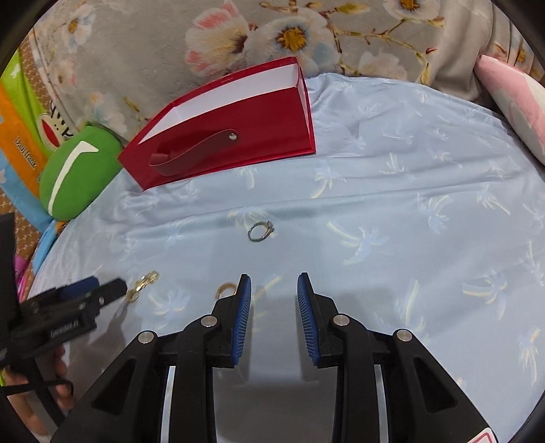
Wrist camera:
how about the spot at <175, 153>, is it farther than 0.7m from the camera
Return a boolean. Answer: false
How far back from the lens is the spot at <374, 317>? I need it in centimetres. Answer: around 11cm
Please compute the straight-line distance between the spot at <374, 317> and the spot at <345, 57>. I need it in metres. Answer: around 0.53m
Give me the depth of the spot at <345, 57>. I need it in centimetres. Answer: around 35cm
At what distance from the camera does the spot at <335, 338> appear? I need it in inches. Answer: around 3in
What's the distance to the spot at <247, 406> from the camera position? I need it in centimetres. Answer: around 9cm
